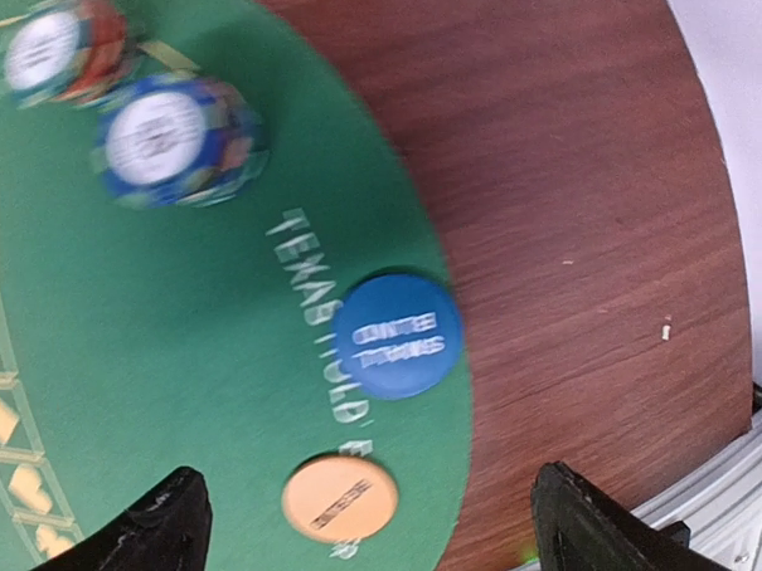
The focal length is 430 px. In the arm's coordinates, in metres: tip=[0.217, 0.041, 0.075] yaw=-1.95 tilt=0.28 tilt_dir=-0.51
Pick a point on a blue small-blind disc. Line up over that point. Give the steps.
Blue small-blind disc: pixel (397, 325)
Going straight down, the gripper lands at: (363, 387)
Gap right in the image ≈ 0.012 m
Gap up in the image ≈ 0.025 m
Image right, in the arm's axes = (cos(yaw), sin(yaw)) = (cos(-1.95), sin(-1.95)) = (-0.370, -0.929)
Image up, in the arm's axes = (-sin(yaw), cos(yaw)) = (0.929, -0.370)
Move = gap right × image right + gap up × image up = 0.012 × (-0.370, -0.929) + 0.025 × (0.929, -0.370) = (0.019, -0.020) m
New position = tip + move = (0.217, 0.041) + (0.019, -0.020) = (0.236, 0.021) m
Length of the move = √(0.019² + (-0.020)²) = 0.028 m
Lined up before the move (within 0.02 m)? 0.028 ≥ 0.02, so no
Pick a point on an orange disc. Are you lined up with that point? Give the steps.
Orange disc: pixel (340, 498)
Going straight down, the gripper lands at: (363, 387)
Gap right in the image ≈ -0.011 m
Gap up in the image ≈ -0.055 m
Image right, in the arm's axes = (cos(yaw), sin(yaw)) = (cos(-1.95), sin(-1.95)) = (-0.370, -0.929)
Image up, in the arm's axes = (-sin(yaw), cos(yaw)) = (0.929, -0.370)
Move = gap right × image right + gap up × image up = -0.011 × (-0.370, -0.929) + (-0.055) × (0.929, -0.370) = (-0.047, 0.031) m
New position = tip + move = (0.217, 0.041) + (-0.047, 0.031) = (0.170, 0.072) m
Length of the move = √((-0.047)² + 0.031²) = 0.056 m
Lined up (within 0.02 m)? 0.056 ≥ 0.02, so no
